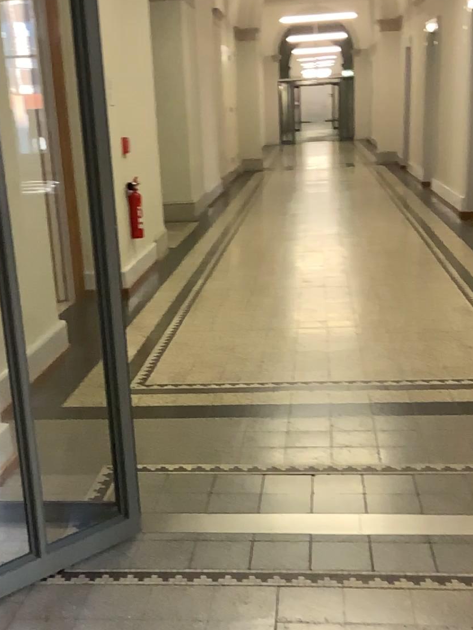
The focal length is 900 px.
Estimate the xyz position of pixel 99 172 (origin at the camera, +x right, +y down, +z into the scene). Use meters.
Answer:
(-0.43, -0.44, 2.83)

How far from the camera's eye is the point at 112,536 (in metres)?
3.08

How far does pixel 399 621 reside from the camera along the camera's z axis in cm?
258

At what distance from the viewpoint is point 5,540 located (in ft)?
9.99

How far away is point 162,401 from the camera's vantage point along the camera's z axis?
14.9 feet

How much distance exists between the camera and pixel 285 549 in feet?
9.96

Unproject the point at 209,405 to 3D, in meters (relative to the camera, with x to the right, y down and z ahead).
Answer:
(-0.14, 0.45, 4.50)

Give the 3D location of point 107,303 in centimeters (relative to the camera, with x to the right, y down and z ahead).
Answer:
(-42, -4, 294)

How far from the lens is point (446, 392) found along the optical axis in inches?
180

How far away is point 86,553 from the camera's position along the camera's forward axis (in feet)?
9.80

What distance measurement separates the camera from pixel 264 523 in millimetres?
3234

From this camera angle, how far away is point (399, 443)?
13.0 feet
